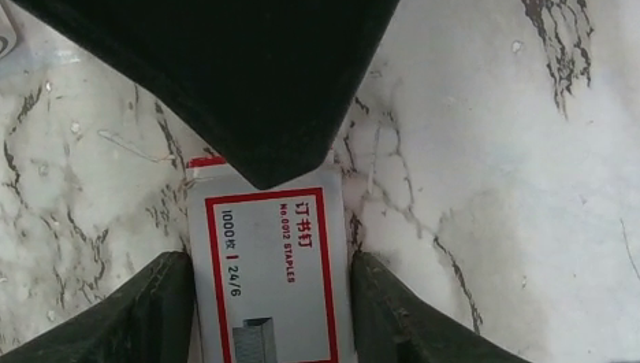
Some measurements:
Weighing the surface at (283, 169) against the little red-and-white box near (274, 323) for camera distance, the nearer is the surface at (283, 169).
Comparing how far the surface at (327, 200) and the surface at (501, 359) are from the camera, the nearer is the surface at (501, 359).
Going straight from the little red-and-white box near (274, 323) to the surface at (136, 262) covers 0.04m.
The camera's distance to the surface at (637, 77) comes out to 0.16m.
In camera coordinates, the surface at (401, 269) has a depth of 0.16m.
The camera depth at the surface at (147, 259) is 0.15m.
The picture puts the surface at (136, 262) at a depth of 0.15m.
